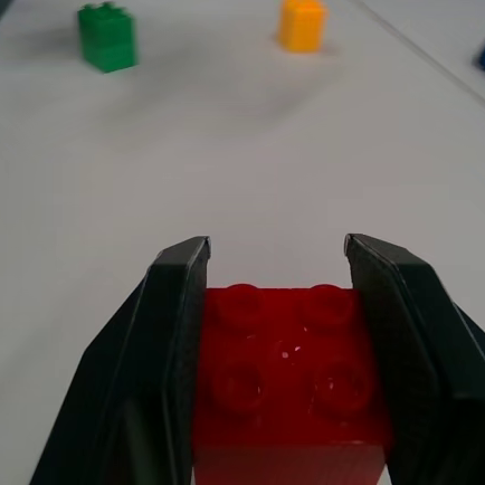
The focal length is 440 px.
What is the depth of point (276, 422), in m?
0.069
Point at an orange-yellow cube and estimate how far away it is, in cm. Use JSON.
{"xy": [304, 15], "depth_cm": 38.1}
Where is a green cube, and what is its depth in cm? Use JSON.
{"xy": [107, 26], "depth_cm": 31.1}
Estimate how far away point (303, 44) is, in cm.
39.8
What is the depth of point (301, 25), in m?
0.387
